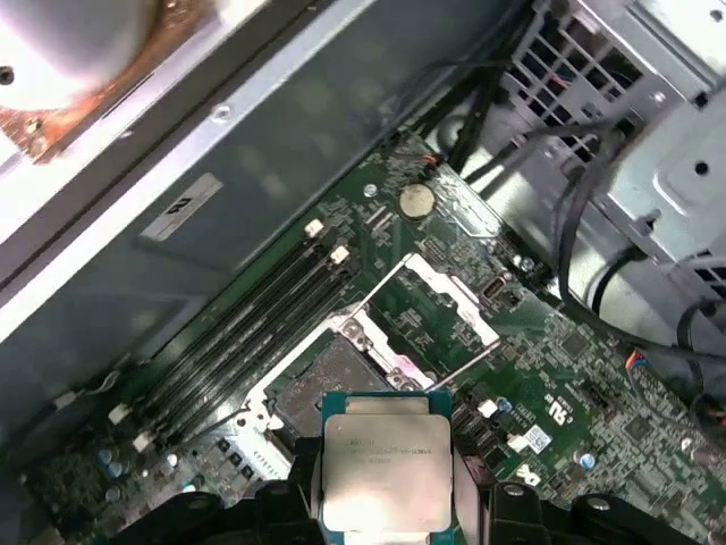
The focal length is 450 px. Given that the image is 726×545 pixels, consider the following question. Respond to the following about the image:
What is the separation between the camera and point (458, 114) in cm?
28.5

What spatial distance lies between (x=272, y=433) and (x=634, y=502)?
0.682 feet

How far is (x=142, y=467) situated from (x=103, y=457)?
21 millimetres

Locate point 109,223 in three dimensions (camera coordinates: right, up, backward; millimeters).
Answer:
(-64, 14, -114)

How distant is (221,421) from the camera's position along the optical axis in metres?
0.256

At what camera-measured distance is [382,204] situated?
0.266 meters

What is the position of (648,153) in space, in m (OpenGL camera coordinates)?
(0.118, 0.051, -0.183)

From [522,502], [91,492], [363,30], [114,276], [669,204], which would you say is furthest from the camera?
[91,492]

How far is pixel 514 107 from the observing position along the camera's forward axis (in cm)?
28.5

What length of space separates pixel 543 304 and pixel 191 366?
207 millimetres

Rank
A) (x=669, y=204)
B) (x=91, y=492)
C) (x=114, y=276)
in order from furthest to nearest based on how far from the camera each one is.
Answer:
(x=91, y=492) → (x=669, y=204) → (x=114, y=276)

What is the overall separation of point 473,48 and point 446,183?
0.081 metres

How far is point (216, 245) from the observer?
207 mm

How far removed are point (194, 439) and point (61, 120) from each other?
219 mm

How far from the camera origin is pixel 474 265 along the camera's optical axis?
10.32 inches

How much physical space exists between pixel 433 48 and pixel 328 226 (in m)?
0.109

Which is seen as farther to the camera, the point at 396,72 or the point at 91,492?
the point at 91,492

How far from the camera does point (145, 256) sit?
0.162 meters

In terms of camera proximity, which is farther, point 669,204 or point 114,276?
point 669,204

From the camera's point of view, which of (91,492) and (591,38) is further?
(91,492)

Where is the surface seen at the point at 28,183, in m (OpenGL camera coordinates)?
(-0.220, 0.062, -0.295)

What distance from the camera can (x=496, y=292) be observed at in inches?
9.76

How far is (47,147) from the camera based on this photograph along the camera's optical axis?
287mm
